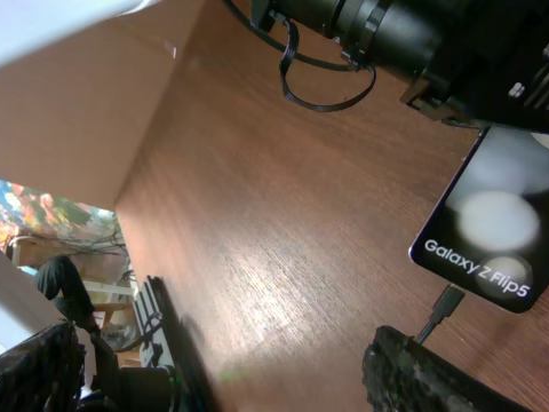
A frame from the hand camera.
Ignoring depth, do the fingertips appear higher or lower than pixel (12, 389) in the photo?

Higher

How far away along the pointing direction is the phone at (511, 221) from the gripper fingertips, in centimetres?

Roughly 11.4 centimetres

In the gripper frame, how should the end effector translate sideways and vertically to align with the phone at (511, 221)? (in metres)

Right: 0.159 metres / down: 0.023 metres

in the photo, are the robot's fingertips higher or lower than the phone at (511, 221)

Lower

